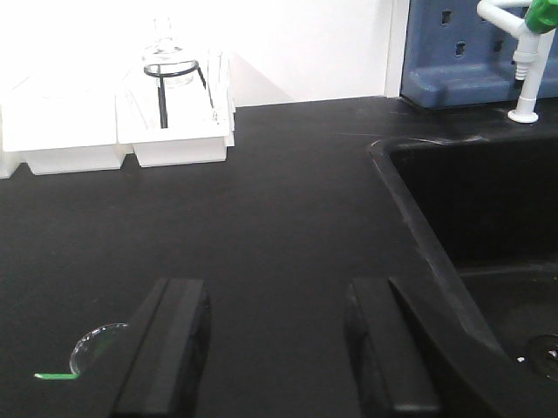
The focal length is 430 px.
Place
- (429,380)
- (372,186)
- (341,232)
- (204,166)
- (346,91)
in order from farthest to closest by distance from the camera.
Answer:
(346,91)
(204,166)
(372,186)
(341,232)
(429,380)

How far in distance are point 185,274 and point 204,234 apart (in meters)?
0.067

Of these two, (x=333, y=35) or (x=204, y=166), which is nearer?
(x=204, y=166)

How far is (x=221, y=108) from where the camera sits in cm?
60.7

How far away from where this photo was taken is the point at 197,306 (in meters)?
0.104

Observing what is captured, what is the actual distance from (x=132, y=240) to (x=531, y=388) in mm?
484

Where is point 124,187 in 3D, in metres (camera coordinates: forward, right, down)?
(0.601, -0.214, -0.012)

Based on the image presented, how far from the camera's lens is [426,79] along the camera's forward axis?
2.475ft

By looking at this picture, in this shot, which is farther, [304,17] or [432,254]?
[304,17]

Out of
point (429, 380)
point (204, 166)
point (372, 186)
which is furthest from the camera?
point (204, 166)

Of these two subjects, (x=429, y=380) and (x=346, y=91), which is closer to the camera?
(x=429, y=380)

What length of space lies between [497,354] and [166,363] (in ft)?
0.203

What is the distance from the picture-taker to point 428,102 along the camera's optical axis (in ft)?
2.399

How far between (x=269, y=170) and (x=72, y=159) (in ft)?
0.933

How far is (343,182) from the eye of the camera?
0.588 meters

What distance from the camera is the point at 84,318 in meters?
0.412

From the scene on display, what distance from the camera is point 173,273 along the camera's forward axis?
1.495 feet

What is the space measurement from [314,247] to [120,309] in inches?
8.18

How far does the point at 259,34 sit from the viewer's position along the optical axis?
2.477 ft

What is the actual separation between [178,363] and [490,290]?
0.816 m

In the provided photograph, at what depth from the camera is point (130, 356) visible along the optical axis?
0.084 metres

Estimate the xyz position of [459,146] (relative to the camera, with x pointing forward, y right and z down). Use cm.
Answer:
(66.5, 27.7, -7.7)

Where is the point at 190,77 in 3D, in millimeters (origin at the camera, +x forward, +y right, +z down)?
(637, -129, -175)
